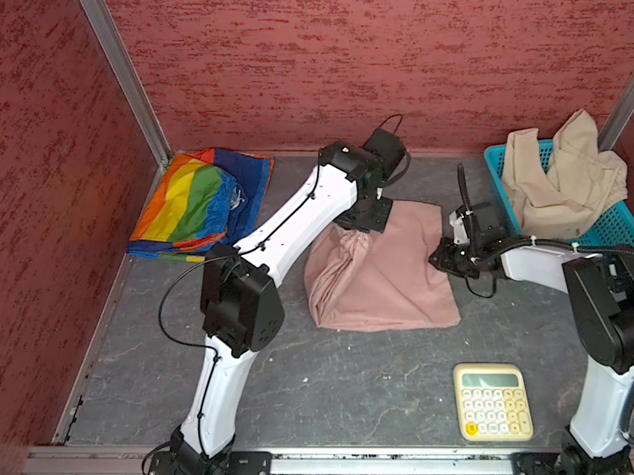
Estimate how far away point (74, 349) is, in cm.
90.4
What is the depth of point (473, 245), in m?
0.806
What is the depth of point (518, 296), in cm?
97.9
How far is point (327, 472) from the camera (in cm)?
76.8
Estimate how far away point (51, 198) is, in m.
0.816
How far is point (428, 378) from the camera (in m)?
0.864
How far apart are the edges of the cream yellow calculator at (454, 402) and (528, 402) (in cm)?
13.3
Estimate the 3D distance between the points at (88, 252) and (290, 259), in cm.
59.7
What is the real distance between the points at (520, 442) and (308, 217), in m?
0.566
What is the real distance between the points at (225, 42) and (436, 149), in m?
0.619
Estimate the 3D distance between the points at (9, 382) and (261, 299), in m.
0.525
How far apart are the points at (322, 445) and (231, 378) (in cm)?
28.8
